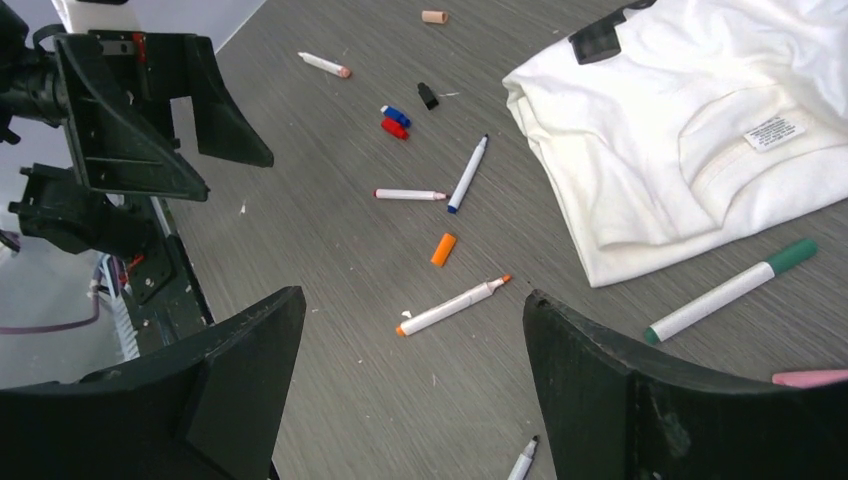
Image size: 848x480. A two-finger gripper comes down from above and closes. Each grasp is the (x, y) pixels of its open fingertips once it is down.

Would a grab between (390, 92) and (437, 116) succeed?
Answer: No

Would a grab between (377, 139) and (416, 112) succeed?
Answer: Yes

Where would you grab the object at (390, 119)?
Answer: [[383, 141], [408, 108]]

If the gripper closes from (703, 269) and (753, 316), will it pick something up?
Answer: Yes

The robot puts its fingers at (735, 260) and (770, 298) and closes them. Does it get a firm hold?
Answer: Yes

